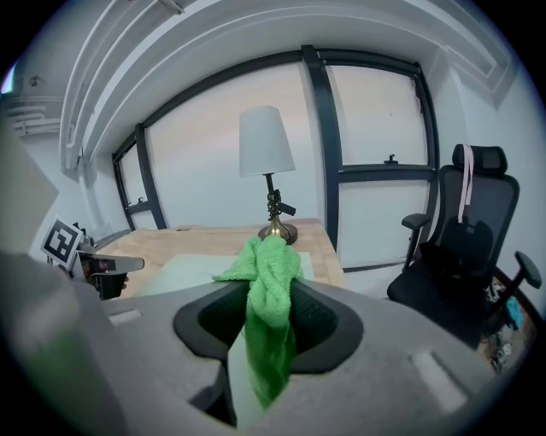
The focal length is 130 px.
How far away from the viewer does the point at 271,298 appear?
0.085 m

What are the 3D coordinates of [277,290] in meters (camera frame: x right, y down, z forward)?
(0.003, 0.051, 0.084)

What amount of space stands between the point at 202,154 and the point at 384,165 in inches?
49.79

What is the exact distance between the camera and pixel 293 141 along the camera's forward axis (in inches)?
28.95

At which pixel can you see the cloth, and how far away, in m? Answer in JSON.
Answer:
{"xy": [269, 289], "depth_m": 0.086}

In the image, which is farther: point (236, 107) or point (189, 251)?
point (236, 107)

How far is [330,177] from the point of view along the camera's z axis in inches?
27.81

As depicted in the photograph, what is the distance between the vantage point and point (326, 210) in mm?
789

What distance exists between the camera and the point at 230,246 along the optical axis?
414 millimetres

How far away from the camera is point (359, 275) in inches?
37.81

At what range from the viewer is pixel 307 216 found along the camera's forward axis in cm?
90.5

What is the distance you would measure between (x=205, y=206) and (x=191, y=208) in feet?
0.543

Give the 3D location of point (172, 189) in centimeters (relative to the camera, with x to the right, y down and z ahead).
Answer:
(-94.3, -26.0, 101.0)

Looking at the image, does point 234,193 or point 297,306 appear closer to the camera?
point 297,306

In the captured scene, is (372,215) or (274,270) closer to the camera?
(274,270)

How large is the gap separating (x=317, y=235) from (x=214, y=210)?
0.885m

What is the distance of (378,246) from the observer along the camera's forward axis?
875mm

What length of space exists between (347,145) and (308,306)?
0.892m
